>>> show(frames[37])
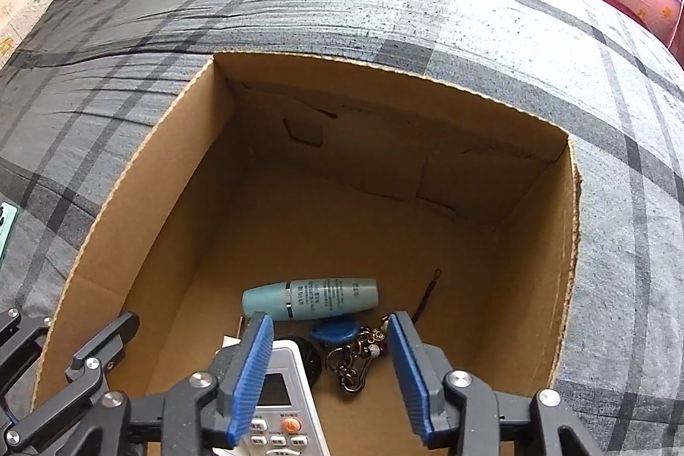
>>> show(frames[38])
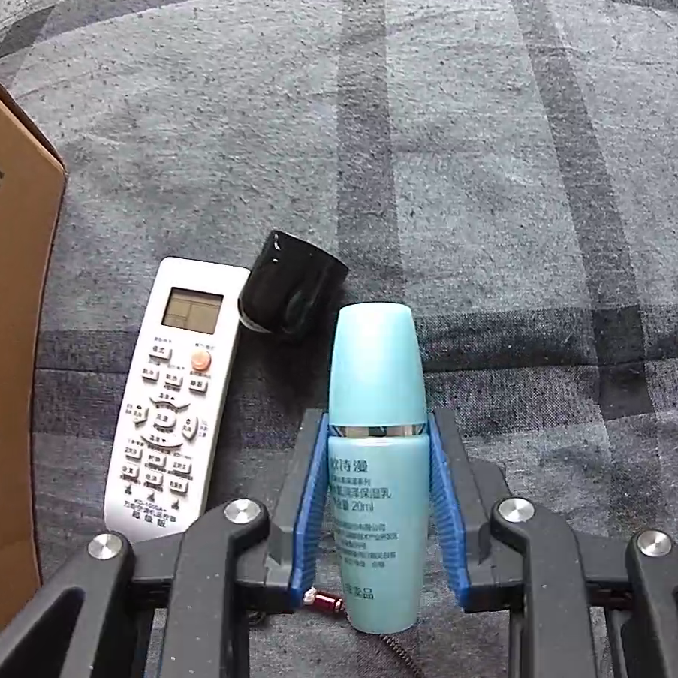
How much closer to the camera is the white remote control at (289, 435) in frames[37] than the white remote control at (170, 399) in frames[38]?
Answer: 38 millimetres
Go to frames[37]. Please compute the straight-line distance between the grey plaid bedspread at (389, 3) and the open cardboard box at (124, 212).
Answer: 416 millimetres
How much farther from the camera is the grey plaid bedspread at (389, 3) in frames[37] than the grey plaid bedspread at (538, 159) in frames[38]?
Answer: 114 millimetres
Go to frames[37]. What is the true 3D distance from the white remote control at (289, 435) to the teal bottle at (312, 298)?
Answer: 83 millimetres
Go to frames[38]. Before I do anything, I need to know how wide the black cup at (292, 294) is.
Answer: 33 millimetres
